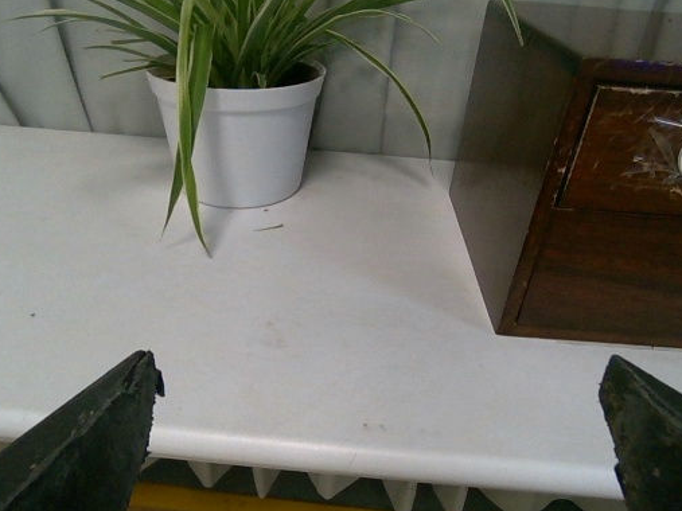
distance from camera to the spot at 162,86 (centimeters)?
50.6 cm

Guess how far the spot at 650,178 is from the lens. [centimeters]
34.9 cm

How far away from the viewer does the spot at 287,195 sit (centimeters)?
59.8 cm

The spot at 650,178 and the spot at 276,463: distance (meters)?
0.297 m

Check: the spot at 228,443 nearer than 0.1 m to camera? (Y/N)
N

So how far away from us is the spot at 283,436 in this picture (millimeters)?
327 mm

